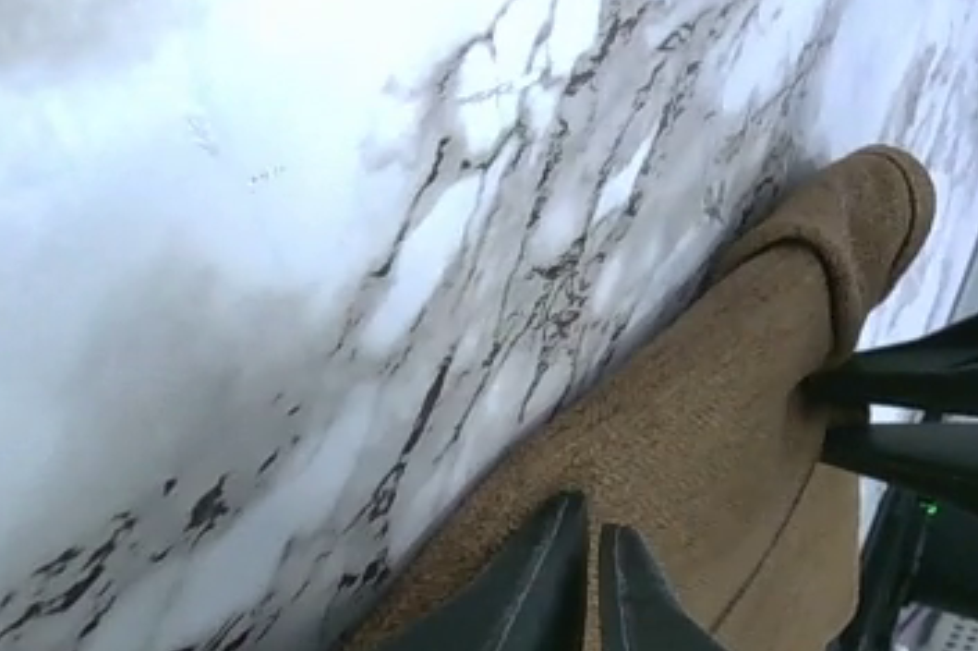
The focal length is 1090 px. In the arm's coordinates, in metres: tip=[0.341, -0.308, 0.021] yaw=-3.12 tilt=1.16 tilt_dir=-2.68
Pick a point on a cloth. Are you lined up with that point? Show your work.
Cloth: at (694, 450)
Where the gripper would land if lowered vertically: (532, 535)
Gap right in the image ≈ 0.033 m
Gap up in the image ≈ -0.001 m
Image right, in the arm's axes = (cos(yaw), sin(yaw)) = (cos(-3.12), sin(-3.12)) = (-1.000, -0.022)
Image up, in the arm's axes = (-sin(yaw), cos(yaw)) = (0.022, -1.000)
Move = gap right × image right + gap up × image up = 0.033 × (-1.000, -0.022) + (-0.001) × (0.022, -1.000) = (-0.033, 0.000) m
Goal = tip + move = (0.341, -0.308) + (-0.033, 0.000) = (0.308, -0.308) m
Distance to move = √((-0.033)² + 0.000²) = 0.033 m
Lined up (within 0.02 m)? 0.033 ≥ 0.02, so no
